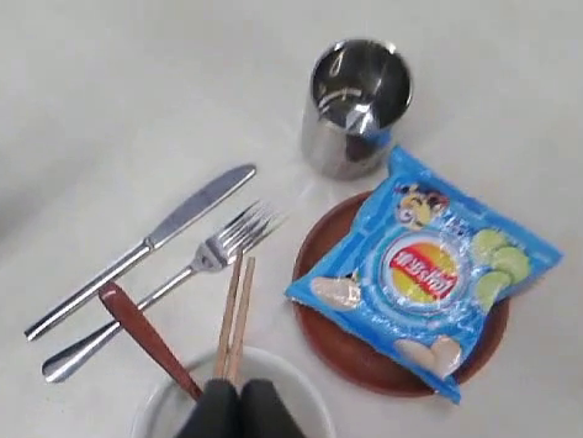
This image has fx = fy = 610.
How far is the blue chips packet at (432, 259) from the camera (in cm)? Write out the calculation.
Actual span ≈ 12.0 cm
Edges: (375, 348), (472, 198)
Span in pixels = √((472 - 375)² + (348 - 198)²) = 179 px
Distance = focal length · actual span / span in pixels = 610 · 12.0 / 179 = 40.9 cm
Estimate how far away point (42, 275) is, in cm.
46.4
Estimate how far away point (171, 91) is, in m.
0.493
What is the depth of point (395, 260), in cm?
41.0
